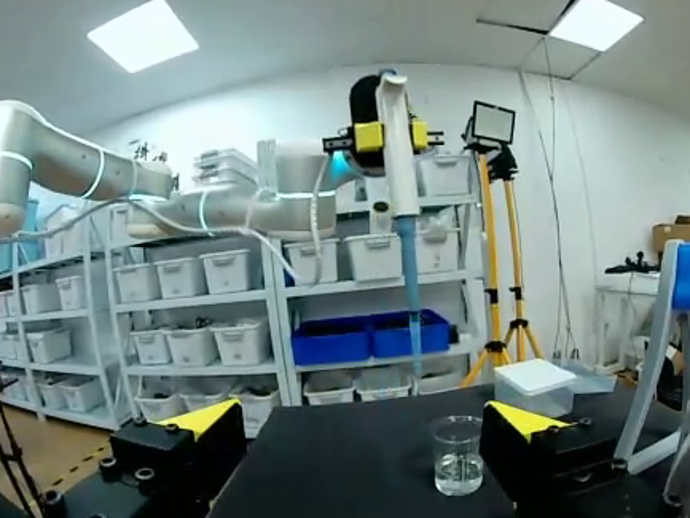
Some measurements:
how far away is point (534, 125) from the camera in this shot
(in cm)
230.5
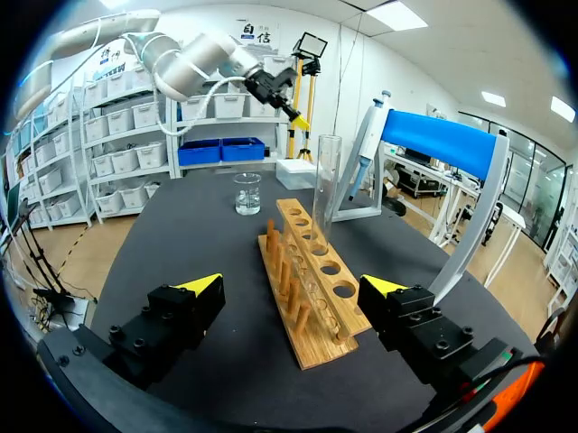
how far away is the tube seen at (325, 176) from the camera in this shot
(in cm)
16.5
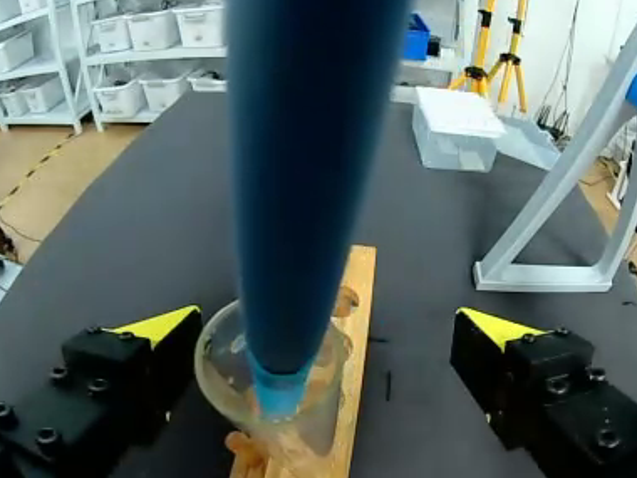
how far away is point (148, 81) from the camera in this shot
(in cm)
178.2
